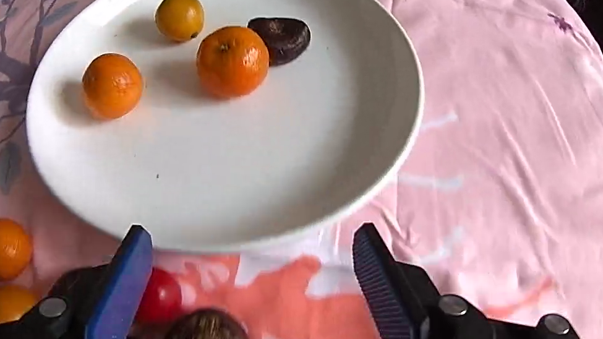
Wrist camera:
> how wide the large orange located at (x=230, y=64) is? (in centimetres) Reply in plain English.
Edge to edge, the large orange located at (x=230, y=64) spans 4.5cm.
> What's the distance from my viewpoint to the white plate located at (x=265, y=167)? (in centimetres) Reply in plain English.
In camera coordinates, the white plate located at (x=265, y=167) has a depth of 21.7cm.
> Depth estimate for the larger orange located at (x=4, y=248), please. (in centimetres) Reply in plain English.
Looking through the camera, the larger orange located at (x=4, y=248) is about 16.8cm away.
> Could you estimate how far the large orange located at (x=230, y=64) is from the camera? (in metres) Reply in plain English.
The camera sees the large orange located at (x=230, y=64) at a depth of 0.225m.
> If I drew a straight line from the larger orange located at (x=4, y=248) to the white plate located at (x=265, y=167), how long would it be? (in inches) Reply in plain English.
The segment joining the larger orange located at (x=4, y=248) and the white plate located at (x=265, y=167) has a length of 6.2in.
